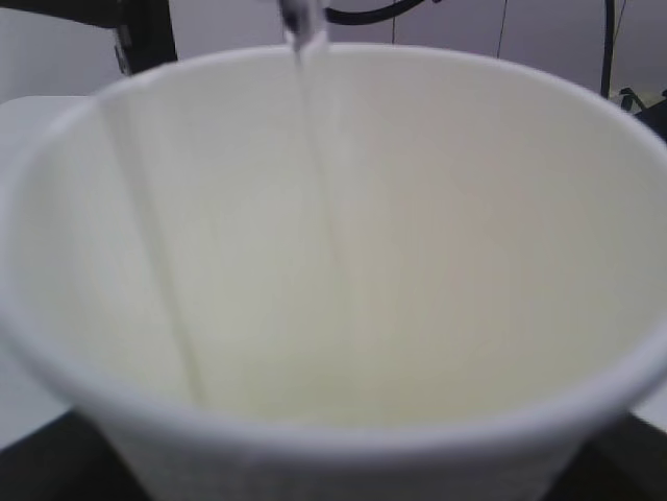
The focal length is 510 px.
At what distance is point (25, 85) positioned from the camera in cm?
60.8
